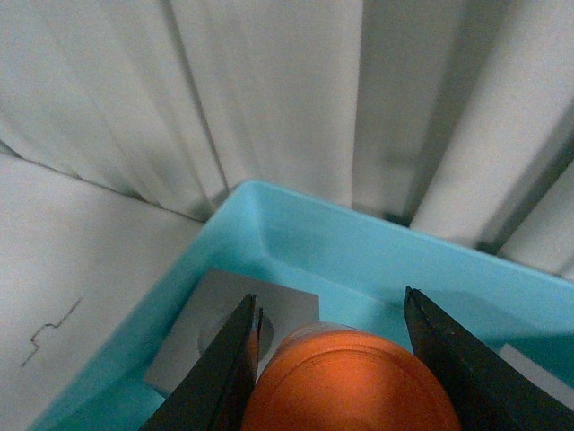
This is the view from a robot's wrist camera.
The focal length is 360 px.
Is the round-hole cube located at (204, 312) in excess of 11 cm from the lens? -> Yes
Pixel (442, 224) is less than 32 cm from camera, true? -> Yes
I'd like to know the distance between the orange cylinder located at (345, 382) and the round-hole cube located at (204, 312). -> The distance is about 19.7 cm.
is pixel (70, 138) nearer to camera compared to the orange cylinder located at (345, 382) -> No
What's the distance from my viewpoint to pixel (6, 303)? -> Approximately 35.7 cm.
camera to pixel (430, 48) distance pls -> Pixel (430, 48) sits about 18.2 cm away.
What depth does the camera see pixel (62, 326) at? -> It's 33.8 cm away.
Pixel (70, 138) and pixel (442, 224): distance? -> About 37.1 cm.
